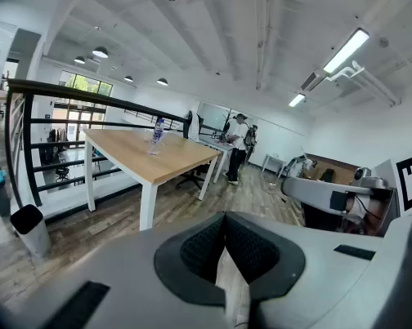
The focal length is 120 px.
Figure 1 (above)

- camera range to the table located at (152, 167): 0.63 m
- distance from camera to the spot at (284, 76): 3.02 m
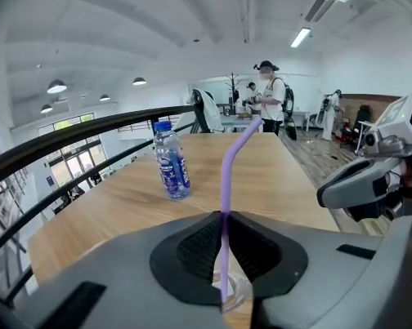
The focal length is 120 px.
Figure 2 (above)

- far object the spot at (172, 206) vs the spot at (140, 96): the spot at (140, 96)
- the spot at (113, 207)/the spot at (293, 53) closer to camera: the spot at (113, 207)
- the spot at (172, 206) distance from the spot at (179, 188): 0.06 m
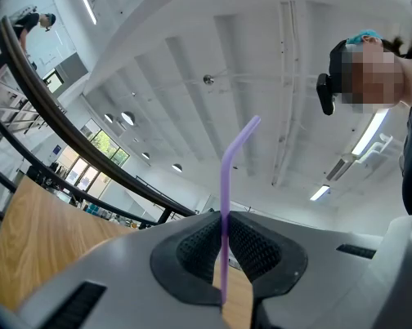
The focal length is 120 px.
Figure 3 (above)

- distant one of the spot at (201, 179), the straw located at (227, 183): the spot at (201, 179)
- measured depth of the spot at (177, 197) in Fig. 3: 6.32 m
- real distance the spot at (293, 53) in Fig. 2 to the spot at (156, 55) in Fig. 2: 5.69 m
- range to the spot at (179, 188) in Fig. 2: 0.34 m
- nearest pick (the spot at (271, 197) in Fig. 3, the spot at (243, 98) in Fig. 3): the spot at (243, 98) in Fig. 3
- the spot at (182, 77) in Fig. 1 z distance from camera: 5.75 m
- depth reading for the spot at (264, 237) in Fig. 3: 0.07 m
